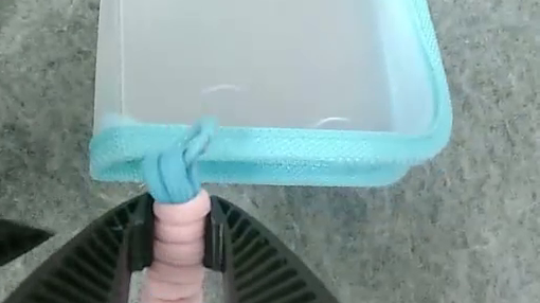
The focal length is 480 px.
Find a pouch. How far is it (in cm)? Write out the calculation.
Position in the image: (254, 9)
Edges: (99, 33), (434, 33)
Span in pixels = 434 - 99 = 335 px
Physical span ≈ 15.8 cm
Depth = focal length × physical span / span in pixels = 480 × 15.8 / 335 = 22.6 cm
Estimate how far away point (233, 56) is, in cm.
23.6
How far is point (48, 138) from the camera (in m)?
0.222
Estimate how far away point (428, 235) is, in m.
0.248
